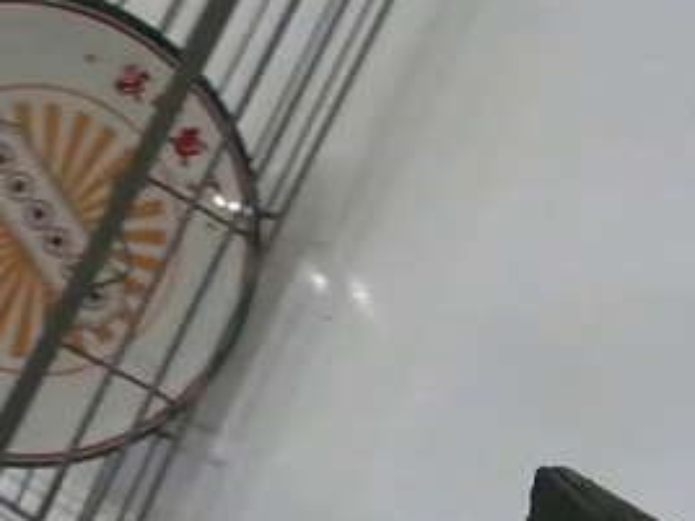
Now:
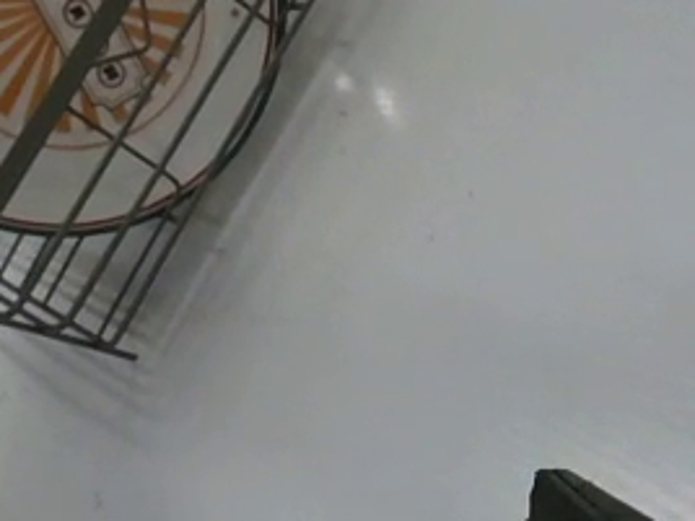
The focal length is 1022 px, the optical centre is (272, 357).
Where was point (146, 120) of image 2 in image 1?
[133, 341]
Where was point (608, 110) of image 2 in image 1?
[593, 319]
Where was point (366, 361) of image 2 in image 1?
out of view
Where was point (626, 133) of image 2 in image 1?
[615, 343]
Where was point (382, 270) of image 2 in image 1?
[385, 485]
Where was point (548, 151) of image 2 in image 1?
[539, 361]
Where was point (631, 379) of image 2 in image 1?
out of view
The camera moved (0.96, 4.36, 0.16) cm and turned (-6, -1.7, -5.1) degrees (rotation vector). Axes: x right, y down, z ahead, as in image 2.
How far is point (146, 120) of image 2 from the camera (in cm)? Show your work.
In image 1: (133, 341)
Lens distortion: small
Without the rotation = (133, 341) rotated by (6, 1.7, 5.1) degrees = (170, 223)
Shift in y = 223 - 120 = 103 px
Pixels from centre = 223 - 357 = -134 px
Depth = (focal length · move down - pixels from centre · move ahead) / shift = (1022 · 4.36 - (-134) · 0.16) / 103 = (4455.92 - (-21.44)) / 103 = 4477.36 / 103 = 43.5 cm
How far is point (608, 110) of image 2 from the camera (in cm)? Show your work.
In image 1: (593, 319)
Lens distortion: small
Without the rotation = (593, 319) rotated by (6, 1.7, 5.1) degrees = (636, 241)
Shift in y = 241 - 110 = 131 px
Pixels from centre = 241 - 357 = -116 px
Depth = (focal length · move down - pixels from centre · move ahead) / shift = (1022 · 4.36 - (-116) · 0.16) / 131 = (4455.92 - (-18.56)) / 131 = 4474.48 / 131 = 34.2 cm
